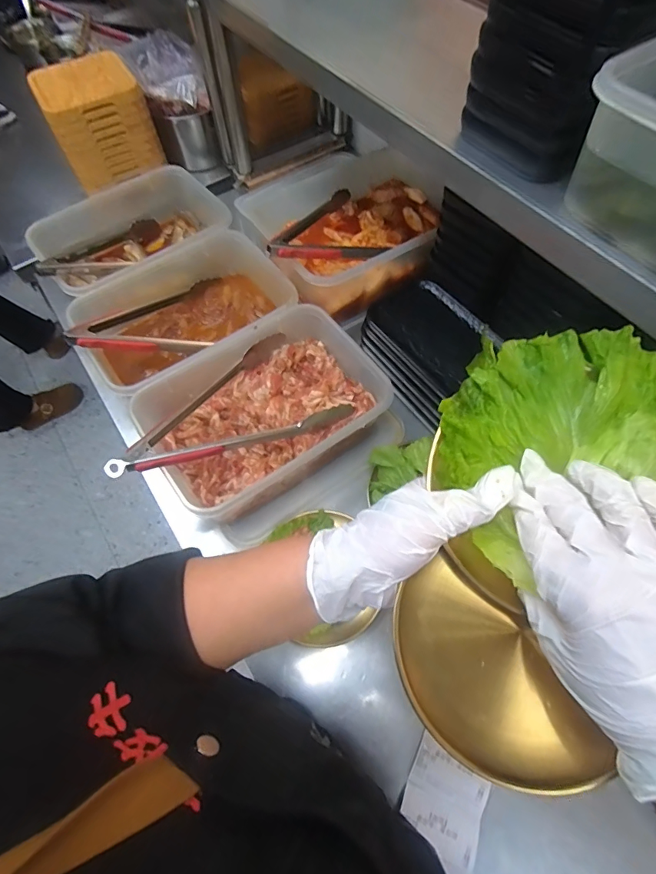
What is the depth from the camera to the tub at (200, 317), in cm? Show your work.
Edges: (94, 358), (272, 263)
True span across the view ≈ 32.6 cm
Span in pixels = √((272 - 94)² + (358 - 263)²) = 202 px
Focal length ≈ 430 px
Depth = focal length × true span / span in pixels = 430 × 32.6 / 202 = 69.4 cm
